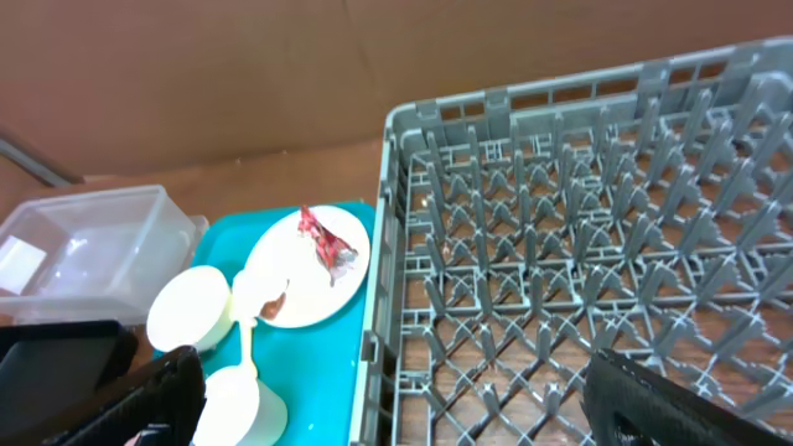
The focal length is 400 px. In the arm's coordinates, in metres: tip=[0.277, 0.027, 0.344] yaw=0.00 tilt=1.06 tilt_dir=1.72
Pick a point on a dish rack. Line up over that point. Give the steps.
Dish rack: pixel (558, 249)
Spot straight below the gripper: below the picture
Error right in the picture ≈ 0.109 m
Error up in the picture ≈ 0.218 m
Picture right, in the arm's axes = (cos(yaw), sin(yaw)) = (cos(0.00), sin(0.00)) = (1.000, 0.000)
Picture up, in the arm's axes = (-sin(yaw), cos(yaw)) = (0.000, 1.000)
Move = error right × picture right + error up × picture up = 0.109 × (1.000, 0.000) + 0.218 × (0.000, 1.000) = (0.109, 0.218) m
Target = tip + move = (0.277, 0.027) + (0.109, 0.218) = (0.386, 0.245) m
Distance to move = √(0.109² + 0.218²) = 0.244 m
Lined up already (within 0.02 m)? 0.244 ≥ 0.02, so no
